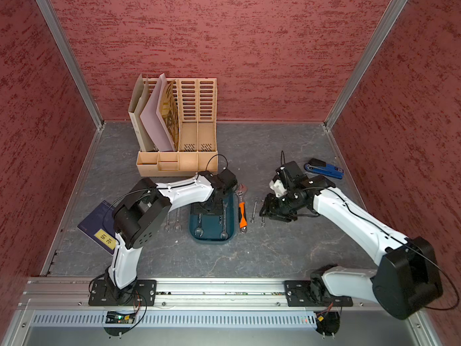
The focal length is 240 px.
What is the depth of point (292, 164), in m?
0.691
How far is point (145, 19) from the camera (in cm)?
86.7
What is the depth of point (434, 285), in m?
0.430
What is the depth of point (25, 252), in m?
0.762
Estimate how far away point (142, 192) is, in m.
0.524
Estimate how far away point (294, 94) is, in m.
1.138
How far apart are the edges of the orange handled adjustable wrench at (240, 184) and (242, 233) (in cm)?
19.3
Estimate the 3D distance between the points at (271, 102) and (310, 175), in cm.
38.9
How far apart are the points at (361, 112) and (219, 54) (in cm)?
65.4
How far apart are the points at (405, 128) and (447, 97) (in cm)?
15.8
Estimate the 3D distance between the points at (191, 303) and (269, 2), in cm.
101.7
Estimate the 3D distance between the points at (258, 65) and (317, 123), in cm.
47.4
